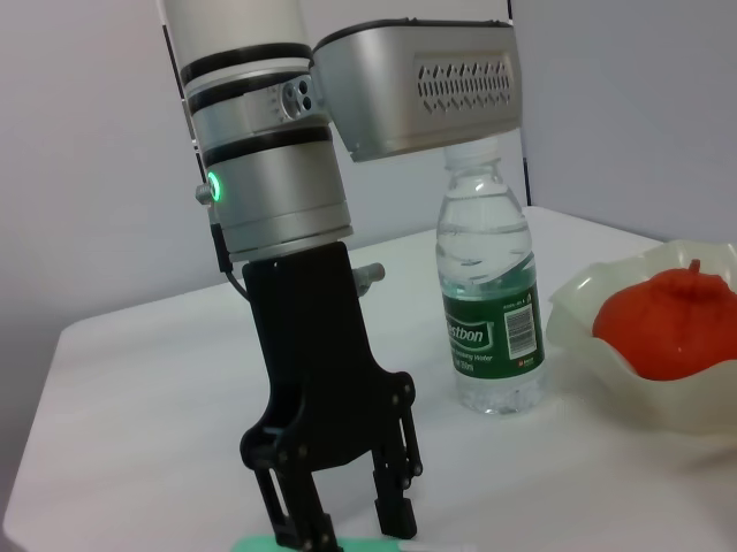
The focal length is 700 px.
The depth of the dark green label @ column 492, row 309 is 41.4 cm.
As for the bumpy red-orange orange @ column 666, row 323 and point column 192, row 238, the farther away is point column 192, row 238.
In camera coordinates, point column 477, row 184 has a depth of 40.5 cm.
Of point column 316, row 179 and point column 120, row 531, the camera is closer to point column 316, row 179.
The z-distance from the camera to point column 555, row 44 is 79.1 cm.
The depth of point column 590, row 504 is 35.9 cm.
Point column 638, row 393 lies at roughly 39.0 cm from the camera.
